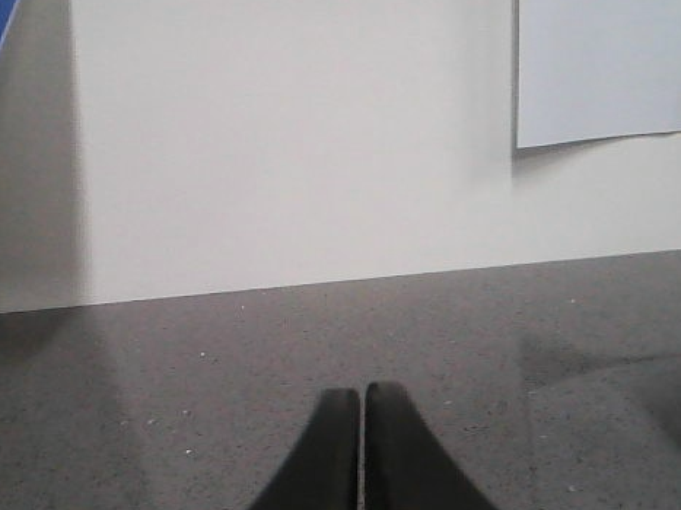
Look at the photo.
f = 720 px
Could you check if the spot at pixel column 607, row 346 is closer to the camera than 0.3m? no
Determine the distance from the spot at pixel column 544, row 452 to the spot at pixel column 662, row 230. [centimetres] approximately 38.2cm
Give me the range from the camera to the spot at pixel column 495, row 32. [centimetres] approximately 62.8cm
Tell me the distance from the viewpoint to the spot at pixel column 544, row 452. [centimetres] approximately 36.7cm
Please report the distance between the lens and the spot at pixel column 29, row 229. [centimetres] approximately 67.9cm
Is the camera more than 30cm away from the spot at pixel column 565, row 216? yes
